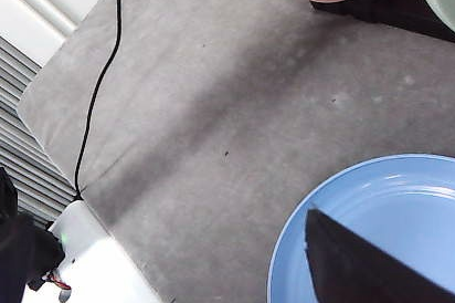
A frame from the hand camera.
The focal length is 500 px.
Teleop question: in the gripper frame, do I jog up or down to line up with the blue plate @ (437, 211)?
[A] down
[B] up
[A]

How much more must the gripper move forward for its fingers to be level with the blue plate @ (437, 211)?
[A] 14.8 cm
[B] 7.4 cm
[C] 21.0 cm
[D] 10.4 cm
[C]

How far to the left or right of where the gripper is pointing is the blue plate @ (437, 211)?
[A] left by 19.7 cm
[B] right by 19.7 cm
[B]

